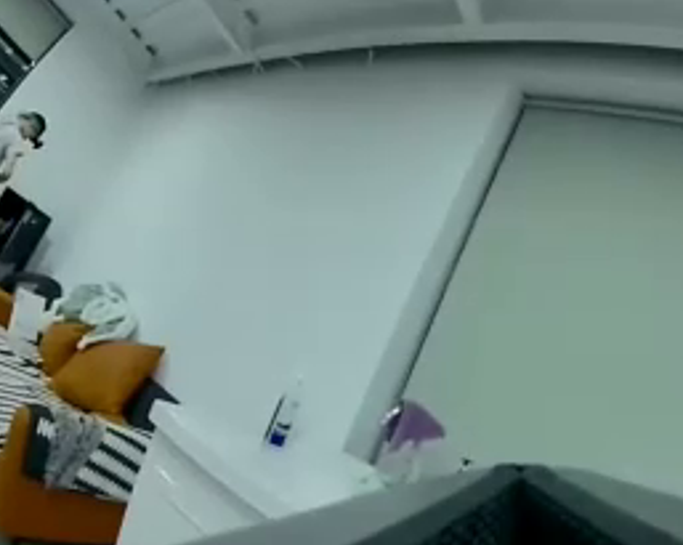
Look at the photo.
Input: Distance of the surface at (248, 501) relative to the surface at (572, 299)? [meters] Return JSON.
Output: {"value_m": 1.11}
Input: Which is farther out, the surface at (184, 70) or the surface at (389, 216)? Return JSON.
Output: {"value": "surface at (184, 70)"}
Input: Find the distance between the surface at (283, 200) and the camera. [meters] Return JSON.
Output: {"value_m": 2.02}
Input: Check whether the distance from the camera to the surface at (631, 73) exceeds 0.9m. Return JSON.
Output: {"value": true}
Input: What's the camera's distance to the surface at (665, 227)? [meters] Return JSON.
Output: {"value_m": 1.09}
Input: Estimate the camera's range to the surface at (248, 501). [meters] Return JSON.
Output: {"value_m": 0.77}
